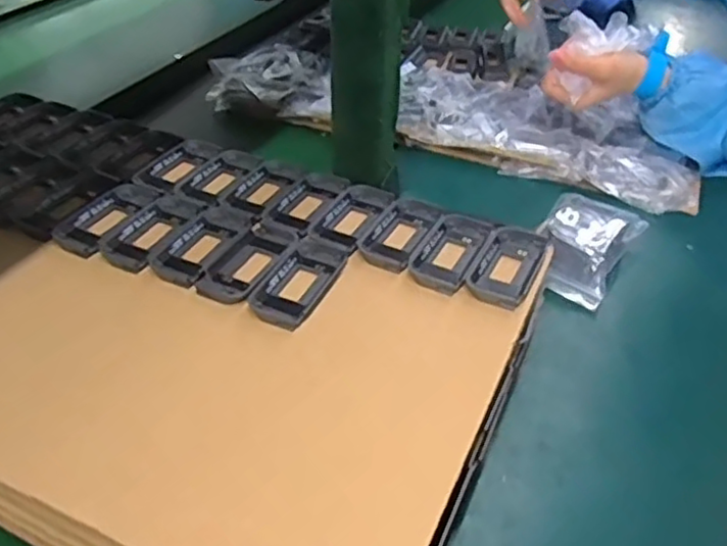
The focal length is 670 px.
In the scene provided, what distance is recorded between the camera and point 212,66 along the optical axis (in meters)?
0.78

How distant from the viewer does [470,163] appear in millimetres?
681

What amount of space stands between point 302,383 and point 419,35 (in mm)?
635

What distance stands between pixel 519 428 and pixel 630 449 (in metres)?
0.07

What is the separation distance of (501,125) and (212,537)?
1.683 feet

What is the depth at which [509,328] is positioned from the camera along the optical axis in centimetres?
40.2

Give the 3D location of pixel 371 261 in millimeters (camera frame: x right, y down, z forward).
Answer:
(5, -7, 444)

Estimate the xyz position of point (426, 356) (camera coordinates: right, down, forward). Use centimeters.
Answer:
(3.6, 4.8, 38.8)

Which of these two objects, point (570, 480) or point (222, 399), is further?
point (570, 480)

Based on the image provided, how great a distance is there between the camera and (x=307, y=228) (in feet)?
1.54

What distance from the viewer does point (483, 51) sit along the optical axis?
820mm

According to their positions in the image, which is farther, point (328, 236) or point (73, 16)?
point (73, 16)

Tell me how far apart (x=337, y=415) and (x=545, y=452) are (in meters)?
0.15

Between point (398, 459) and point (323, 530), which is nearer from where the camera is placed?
point (323, 530)

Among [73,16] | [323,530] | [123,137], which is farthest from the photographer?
[73,16]

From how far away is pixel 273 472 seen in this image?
1.092ft

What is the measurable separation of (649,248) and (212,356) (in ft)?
1.28

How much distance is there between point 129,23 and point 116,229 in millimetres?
702

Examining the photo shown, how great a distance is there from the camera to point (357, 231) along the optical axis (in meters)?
0.47

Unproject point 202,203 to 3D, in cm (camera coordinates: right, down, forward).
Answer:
(-11.7, -5.1, 49.0)

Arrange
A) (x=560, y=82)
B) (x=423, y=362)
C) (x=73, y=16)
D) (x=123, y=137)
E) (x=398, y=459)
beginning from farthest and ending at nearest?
1. (x=73, y=16)
2. (x=560, y=82)
3. (x=123, y=137)
4. (x=423, y=362)
5. (x=398, y=459)

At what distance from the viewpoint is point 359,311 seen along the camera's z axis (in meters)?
0.41

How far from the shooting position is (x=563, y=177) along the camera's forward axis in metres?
0.65
